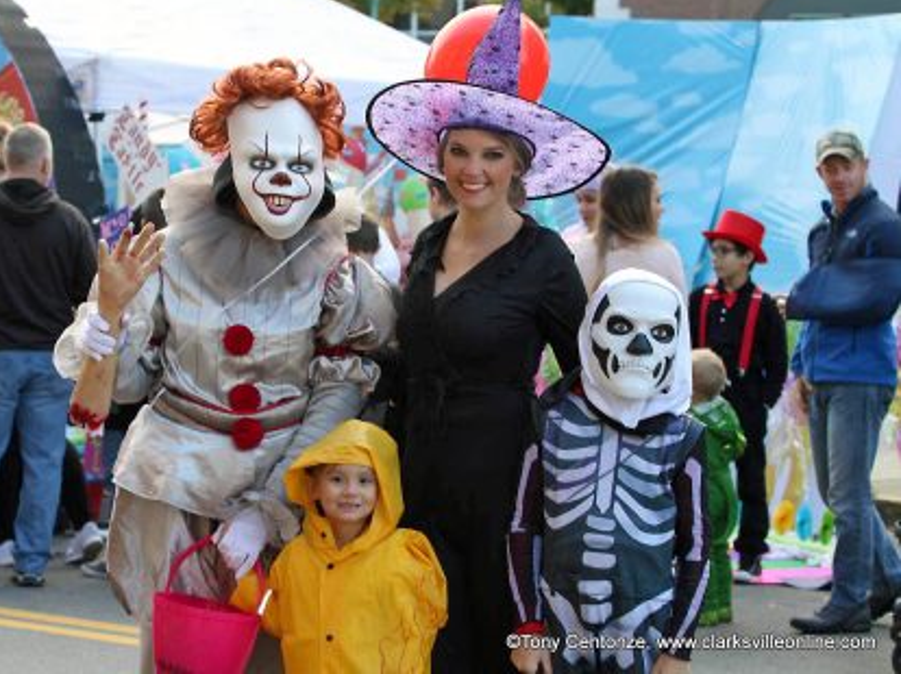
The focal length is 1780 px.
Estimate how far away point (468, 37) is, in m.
4.672
